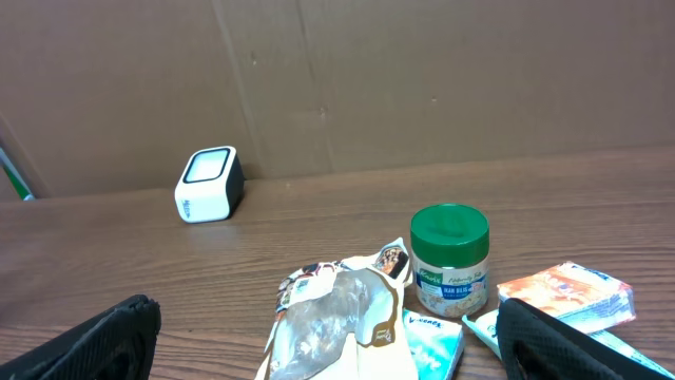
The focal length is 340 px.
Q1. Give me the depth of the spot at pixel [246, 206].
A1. 59.1 cm

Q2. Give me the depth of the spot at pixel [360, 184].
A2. 58.7 cm

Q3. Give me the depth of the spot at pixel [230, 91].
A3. 62.8 cm

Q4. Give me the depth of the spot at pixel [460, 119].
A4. 56.4 cm

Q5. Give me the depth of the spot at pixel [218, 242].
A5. 50.1 cm

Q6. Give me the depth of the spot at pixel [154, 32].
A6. 60.8 cm

